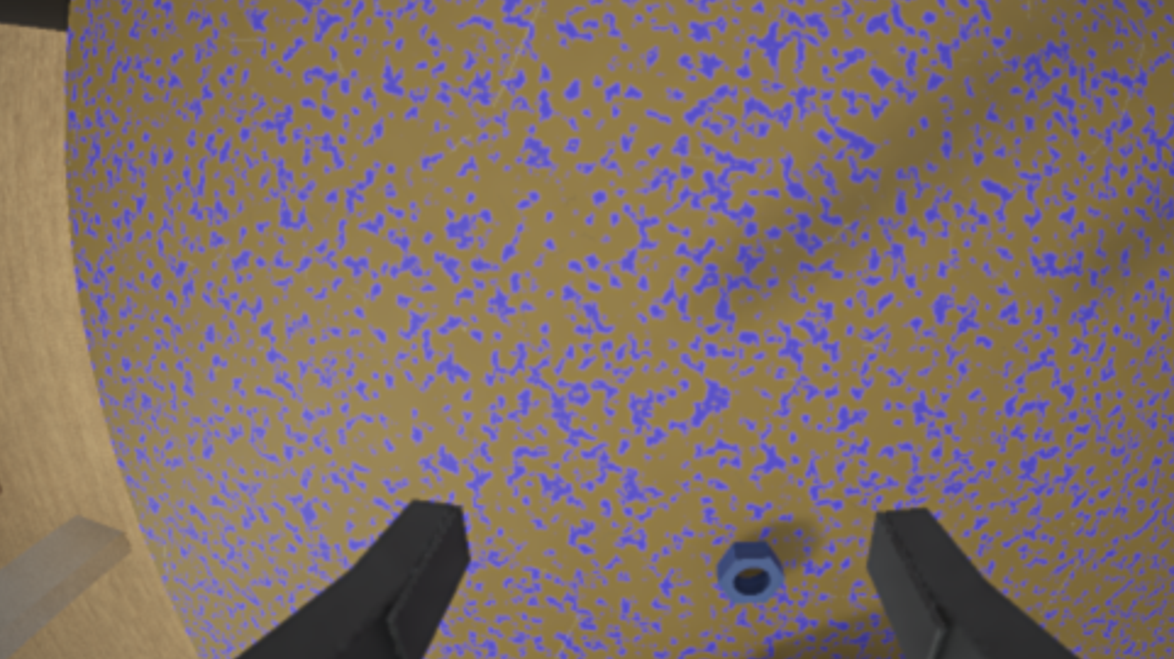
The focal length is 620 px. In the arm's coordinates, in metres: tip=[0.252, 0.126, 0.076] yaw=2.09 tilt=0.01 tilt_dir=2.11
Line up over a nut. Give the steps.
Nut: at (750, 584)
Going straight down, the gripper lands at: (668, 442)
Gap right in the picture ≈ 0.023 m
Gap up in the picture ≈ -0.044 m
Picture right, in the arm's axes = (cos(yaw), sin(yaw)) = (cos(2.09), sin(2.09)) = (-0.496, 0.868)
Picture up, in the arm's axes = (-sin(yaw), cos(yaw)) = (-0.868, -0.496)
Move = gap right × picture right + gap up × picture up = 0.023 × (-0.496, 0.868) + (-0.044) × (-0.868, -0.496) = (0.027, 0.042) m
New position = tip + move = (0.252, 0.126) + (0.027, 0.042) = (0.279, 0.168) m
Distance to move = √(0.027² + 0.042²) = 0.050 m
Lined up to begin with (within 0.02 m)? 0.050 ≥ 0.02, so no
